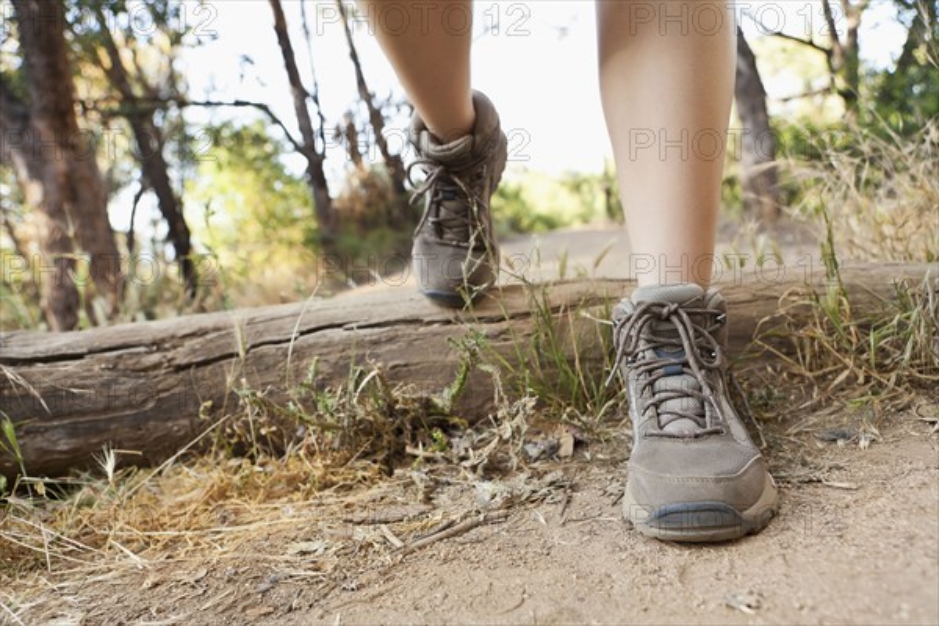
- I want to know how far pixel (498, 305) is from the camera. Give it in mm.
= 1001
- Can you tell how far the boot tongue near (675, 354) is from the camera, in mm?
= 826
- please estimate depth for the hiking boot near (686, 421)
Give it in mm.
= 799
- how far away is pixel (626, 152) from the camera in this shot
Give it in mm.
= 852
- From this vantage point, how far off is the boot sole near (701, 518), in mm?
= 734
